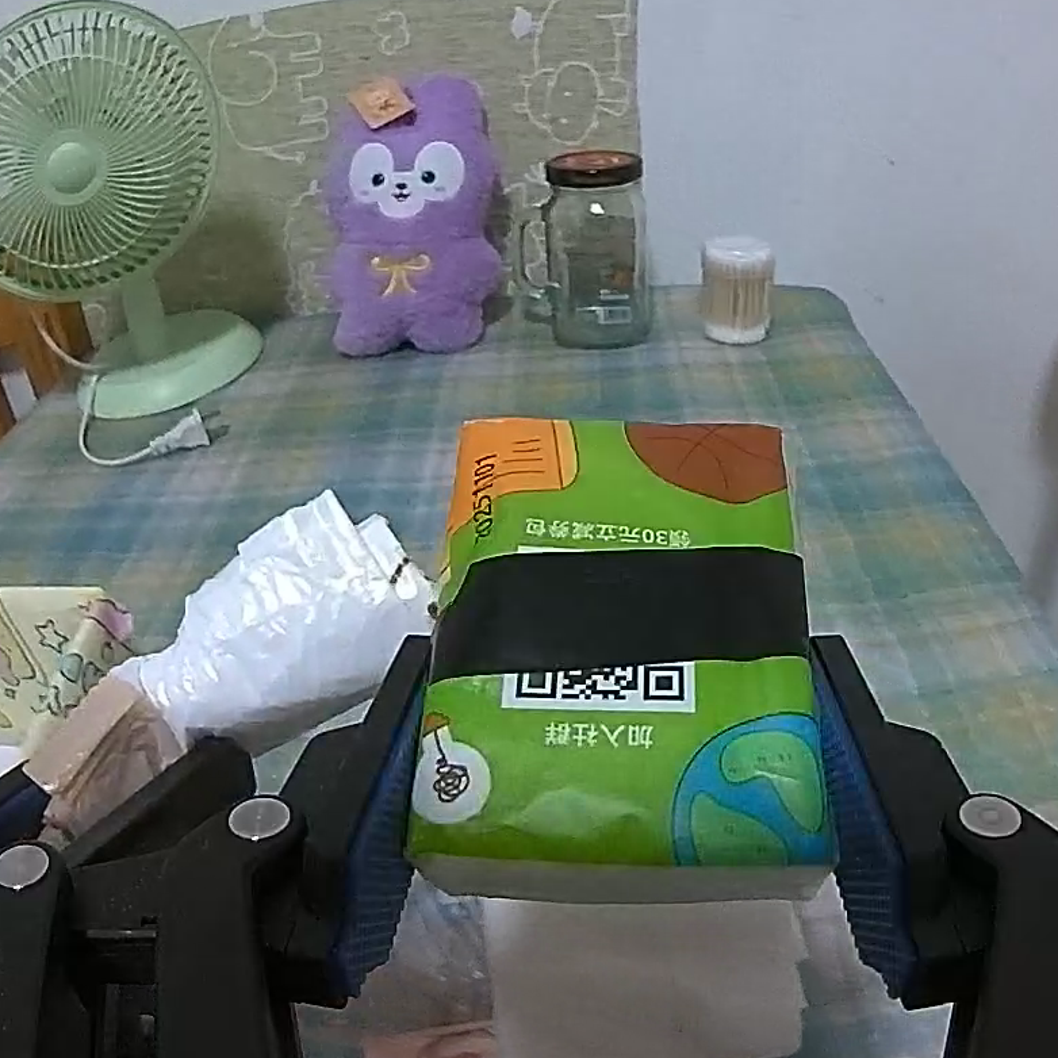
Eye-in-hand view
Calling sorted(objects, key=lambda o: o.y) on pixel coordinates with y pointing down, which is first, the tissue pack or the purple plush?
the purple plush
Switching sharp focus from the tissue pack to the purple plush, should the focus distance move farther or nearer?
farther
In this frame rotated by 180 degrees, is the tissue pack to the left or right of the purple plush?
left
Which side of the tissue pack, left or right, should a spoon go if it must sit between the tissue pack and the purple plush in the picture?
left
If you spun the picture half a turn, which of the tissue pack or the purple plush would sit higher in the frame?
the tissue pack
